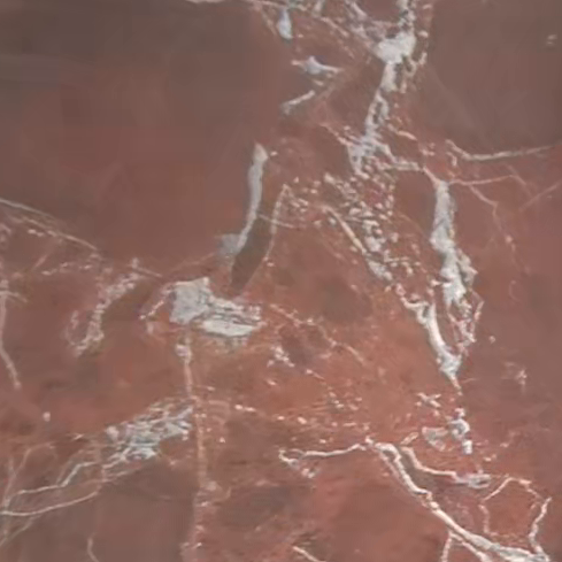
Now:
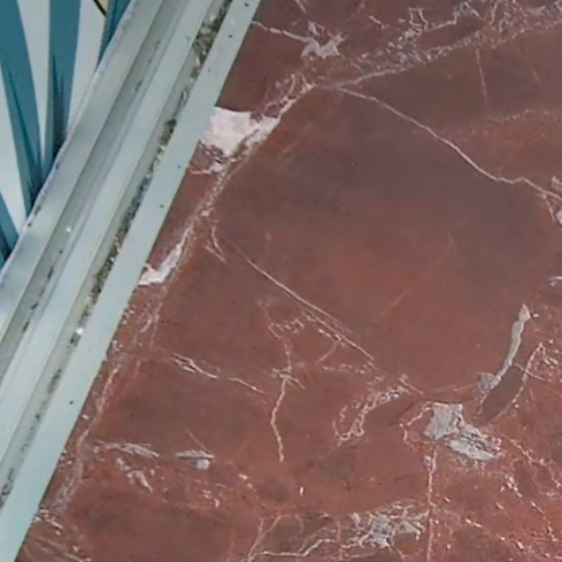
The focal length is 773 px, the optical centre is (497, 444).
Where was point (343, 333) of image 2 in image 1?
[56, 228]
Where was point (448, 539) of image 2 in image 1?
[220, 432]
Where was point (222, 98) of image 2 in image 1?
out of view
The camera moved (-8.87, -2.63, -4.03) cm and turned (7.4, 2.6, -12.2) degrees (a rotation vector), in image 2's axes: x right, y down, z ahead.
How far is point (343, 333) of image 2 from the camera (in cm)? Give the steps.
In image 1: (56, 228)
Lens distortion: small, but non-square pixels can throw off triangulation
Depth: about 31.2 cm
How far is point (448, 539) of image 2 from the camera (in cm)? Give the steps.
In image 1: (220, 432)
Lens distortion: small, but non-square pixels can throw off triangulation
Depth: about 30.1 cm
